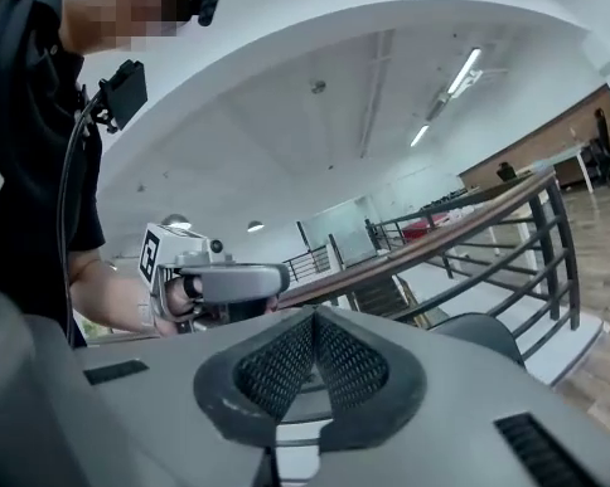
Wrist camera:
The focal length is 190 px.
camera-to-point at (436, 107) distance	297 centimeters.
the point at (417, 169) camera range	566 centimeters.
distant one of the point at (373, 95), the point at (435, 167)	The point at (435, 167).
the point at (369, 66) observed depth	216 centimeters.
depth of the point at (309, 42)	69 centimeters.
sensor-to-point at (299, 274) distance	694 centimeters.
